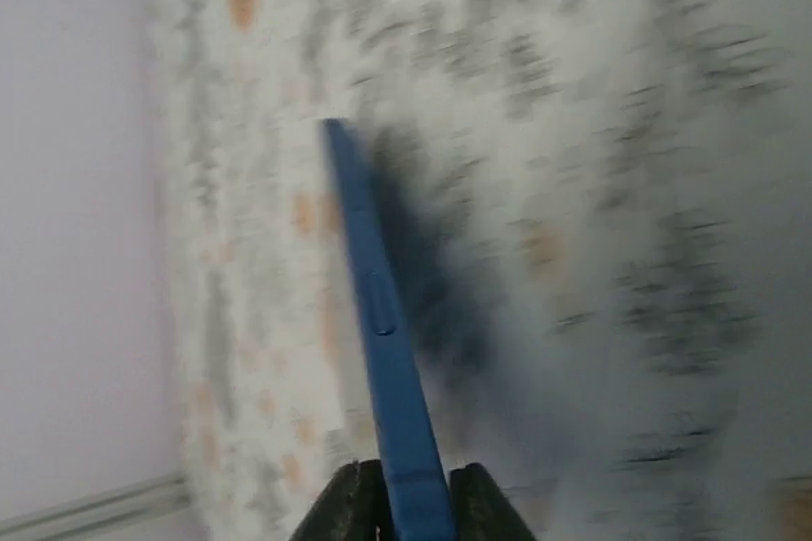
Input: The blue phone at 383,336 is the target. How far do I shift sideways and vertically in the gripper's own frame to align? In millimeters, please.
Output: It's 5mm left and 20mm up in the gripper's frame.
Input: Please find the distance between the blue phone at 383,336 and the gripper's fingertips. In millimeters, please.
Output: 26mm in a straight line.
